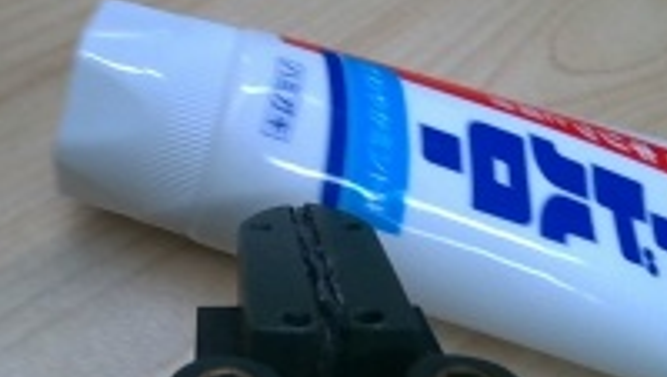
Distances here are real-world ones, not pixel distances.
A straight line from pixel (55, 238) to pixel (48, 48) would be 46 mm long.
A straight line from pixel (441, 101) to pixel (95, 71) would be 63 mm long.
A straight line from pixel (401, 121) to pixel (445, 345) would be 44 mm long.
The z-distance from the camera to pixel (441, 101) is 139 mm.
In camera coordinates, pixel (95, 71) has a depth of 123 mm.
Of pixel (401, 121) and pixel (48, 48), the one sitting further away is pixel (48, 48).
